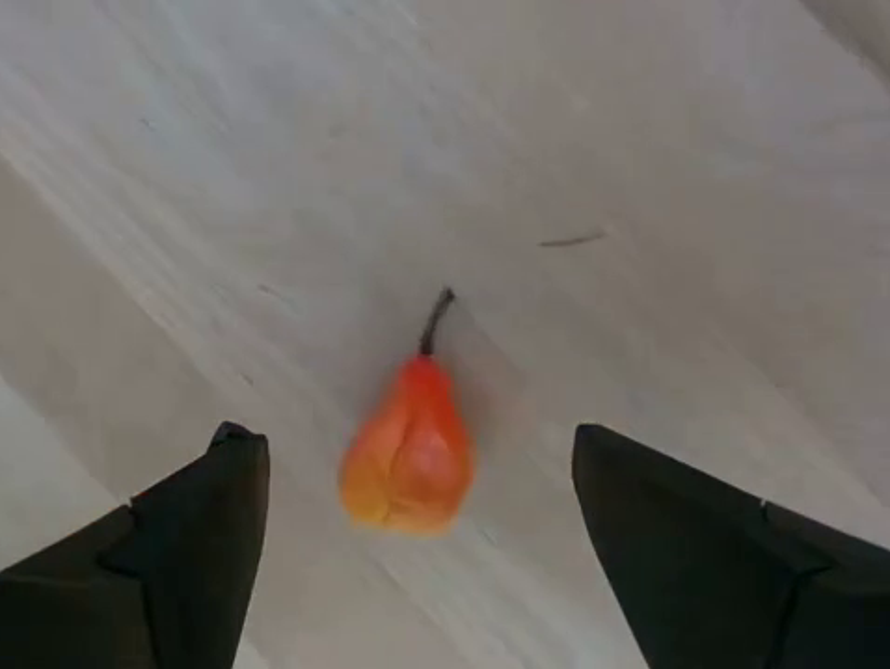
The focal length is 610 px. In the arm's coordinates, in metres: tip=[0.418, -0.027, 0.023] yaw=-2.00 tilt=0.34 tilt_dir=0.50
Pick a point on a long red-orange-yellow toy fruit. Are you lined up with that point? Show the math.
Long red-orange-yellow toy fruit: pixel (408, 457)
Spot straight below the gripper: (423, 437)
Error right in the image ≈ -0.002 m
Error up in the image ≈ -0.004 m
Image right, in the arm's axes = (cos(yaw), sin(yaw)) = (cos(-2.00), sin(-2.00)) = (-0.416, -0.909)
Image up, in the arm's axes = (-sin(yaw), cos(yaw)) = (0.909, -0.416)
Move = error right × image right + error up × image up = -0.002 × (-0.416, -0.909) + (-0.004) × (0.909, -0.416) = (-0.003, 0.003) m
Target = tip + move = (0.418, -0.027) + (-0.003, 0.003) = (0.415, -0.024) m
Distance to move = √((-0.003)² + 0.003²) = 0.004 m
Lined up (within 0.02 m)? 0.004 < 0.02, so yes
